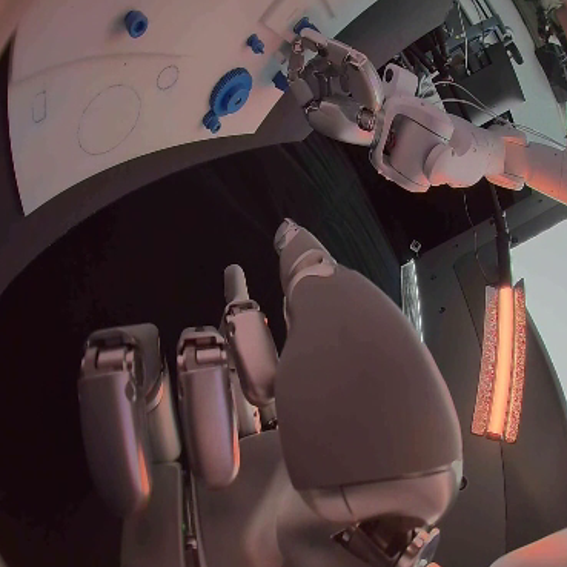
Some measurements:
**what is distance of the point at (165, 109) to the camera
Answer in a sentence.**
That's 18.9cm.

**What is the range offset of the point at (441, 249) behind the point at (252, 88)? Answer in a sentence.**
It's 196.1cm deeper.

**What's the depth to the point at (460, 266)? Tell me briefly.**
Looks like 184.8cm.

